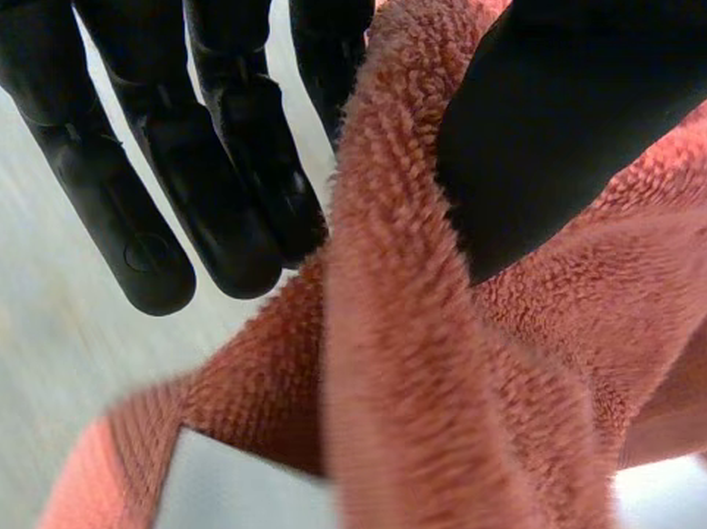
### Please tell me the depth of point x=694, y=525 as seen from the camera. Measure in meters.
0.385 meters.

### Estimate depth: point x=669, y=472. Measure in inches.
17.9 inches.

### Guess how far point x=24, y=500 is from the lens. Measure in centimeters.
44.7 centimeters.

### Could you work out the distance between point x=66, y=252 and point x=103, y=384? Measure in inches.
4.9 inches.

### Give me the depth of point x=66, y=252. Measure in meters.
0.506 meters.

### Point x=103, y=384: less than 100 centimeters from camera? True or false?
True.

